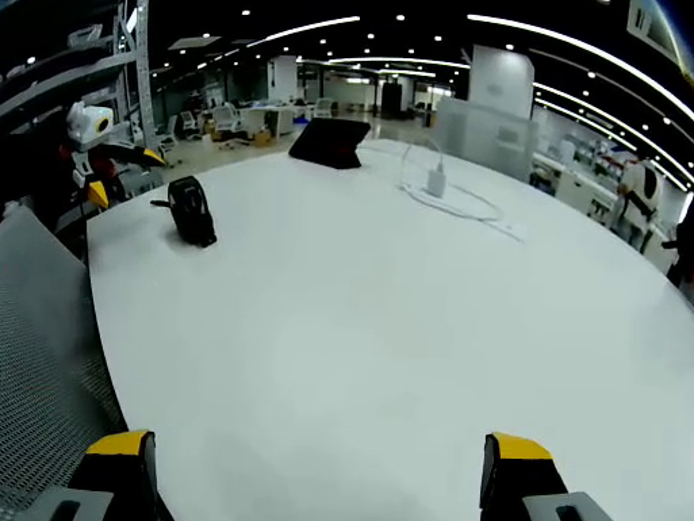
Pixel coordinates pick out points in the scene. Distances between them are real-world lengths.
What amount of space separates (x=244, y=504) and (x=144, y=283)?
275mm

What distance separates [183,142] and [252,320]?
4.92 m

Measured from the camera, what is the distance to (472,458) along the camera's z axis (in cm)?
15.4

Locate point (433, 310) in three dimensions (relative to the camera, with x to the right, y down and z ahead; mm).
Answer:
(89, 49, 280)

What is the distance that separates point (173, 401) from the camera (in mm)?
169

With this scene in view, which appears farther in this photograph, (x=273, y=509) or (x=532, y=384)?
(x=532, y=384)

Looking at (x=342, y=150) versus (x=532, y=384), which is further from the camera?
(x=342, y=150)

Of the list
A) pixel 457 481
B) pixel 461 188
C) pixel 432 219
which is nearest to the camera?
pixel 457 481

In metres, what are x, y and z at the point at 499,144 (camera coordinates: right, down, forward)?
(0.651, -0.506, 1.023)

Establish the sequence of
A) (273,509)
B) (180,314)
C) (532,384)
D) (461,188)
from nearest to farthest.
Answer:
1. (273,509)
2. (532,384)
3. (180,314)
4. (461,188)

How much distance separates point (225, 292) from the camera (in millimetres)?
277

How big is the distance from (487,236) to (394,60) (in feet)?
19.93

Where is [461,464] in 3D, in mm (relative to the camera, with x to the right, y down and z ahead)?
(85, 137, 150)

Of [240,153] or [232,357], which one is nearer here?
[232,357]

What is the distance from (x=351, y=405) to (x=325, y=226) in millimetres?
269

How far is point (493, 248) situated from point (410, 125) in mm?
5217

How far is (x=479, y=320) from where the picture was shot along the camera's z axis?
0.27 m

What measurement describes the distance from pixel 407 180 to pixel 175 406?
24.02 inches

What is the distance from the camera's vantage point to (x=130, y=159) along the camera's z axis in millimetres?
350

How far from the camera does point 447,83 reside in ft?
16.06

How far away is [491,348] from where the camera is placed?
24.2 centimetres

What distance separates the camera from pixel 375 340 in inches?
9.52

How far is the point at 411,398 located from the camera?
7.70 inches
